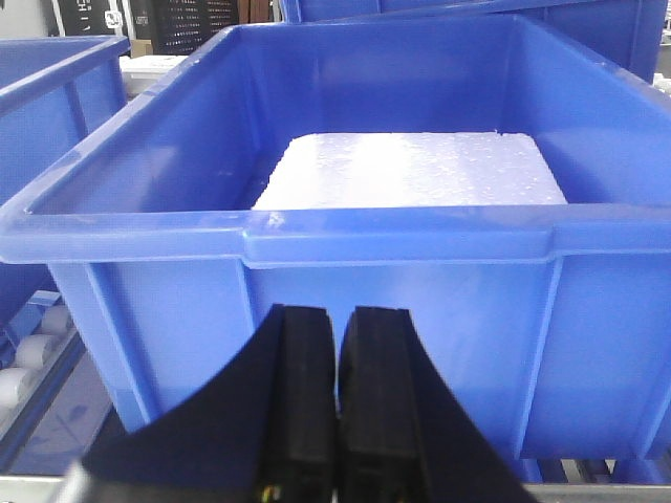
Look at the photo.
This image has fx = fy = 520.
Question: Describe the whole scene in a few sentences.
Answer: An open blue bin sits in the middle of the view with a white, flat-topped item inside it. Other blue bins are partly visible around it, and grey rollers show at the lower left. Two dark gripper fingers reach in from the bottom edge.

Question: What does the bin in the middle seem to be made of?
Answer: It seems to be made of blue plastic.

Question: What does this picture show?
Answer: It shows a robot gripper's dark fingers in front of an open blue bin that holds a white item.

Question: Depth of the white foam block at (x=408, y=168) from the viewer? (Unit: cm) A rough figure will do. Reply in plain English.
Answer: Its depth is about 46 centimeters.

